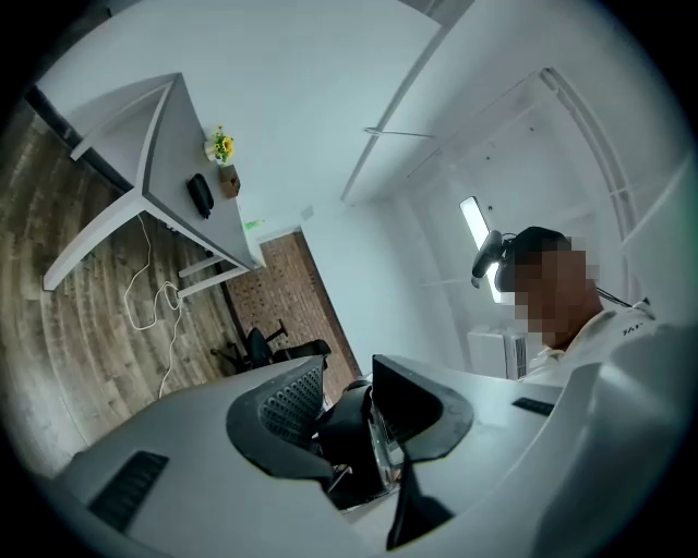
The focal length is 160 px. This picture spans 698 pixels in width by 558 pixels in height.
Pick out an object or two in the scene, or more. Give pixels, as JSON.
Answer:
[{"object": "grey table", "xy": [164, 164]}]

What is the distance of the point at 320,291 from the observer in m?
2.447

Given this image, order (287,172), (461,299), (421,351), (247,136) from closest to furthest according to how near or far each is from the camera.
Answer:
(247,136), (287,172), (461,299), (421,351)

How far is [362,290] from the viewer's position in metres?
2.453

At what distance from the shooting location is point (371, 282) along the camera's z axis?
8.201 ft

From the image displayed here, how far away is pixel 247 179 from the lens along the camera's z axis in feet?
3.937

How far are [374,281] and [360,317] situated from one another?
590 millimetres

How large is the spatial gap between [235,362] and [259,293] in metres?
1.053

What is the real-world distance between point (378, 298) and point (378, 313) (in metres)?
0.237

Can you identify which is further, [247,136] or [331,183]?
[331,183]

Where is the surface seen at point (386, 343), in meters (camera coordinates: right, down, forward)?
(0.598, 1.053, 2.465)

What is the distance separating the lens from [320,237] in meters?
2.363

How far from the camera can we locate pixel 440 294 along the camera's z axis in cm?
254.5

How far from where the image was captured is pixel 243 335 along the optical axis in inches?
80.08

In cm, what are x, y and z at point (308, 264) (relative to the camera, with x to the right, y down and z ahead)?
(-61.2, -19.9, 244.0)

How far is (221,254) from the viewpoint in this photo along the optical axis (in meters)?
0.724

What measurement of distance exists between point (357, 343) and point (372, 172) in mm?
2349

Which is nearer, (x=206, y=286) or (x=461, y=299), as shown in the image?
(x=206, y=286)
